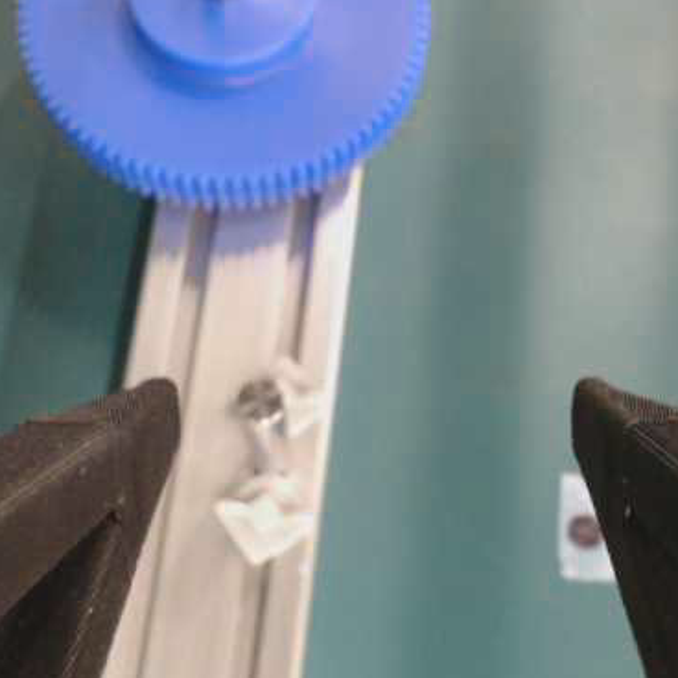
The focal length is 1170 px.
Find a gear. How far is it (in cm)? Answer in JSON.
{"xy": [240, 102], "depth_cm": 33.2}
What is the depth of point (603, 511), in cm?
15.4
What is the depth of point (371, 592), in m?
0.348
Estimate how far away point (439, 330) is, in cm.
37.7
